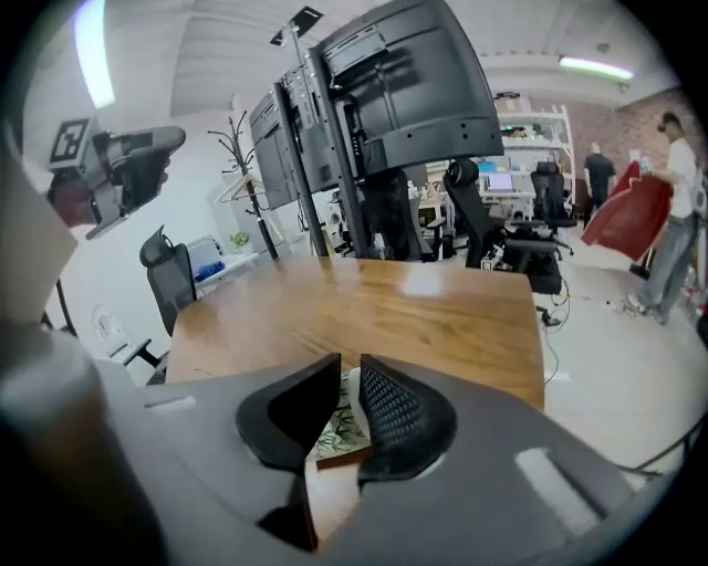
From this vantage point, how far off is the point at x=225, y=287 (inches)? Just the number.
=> 24.3
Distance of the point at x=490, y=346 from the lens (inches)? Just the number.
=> 6.2
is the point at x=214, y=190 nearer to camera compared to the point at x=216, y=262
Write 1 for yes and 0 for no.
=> 0
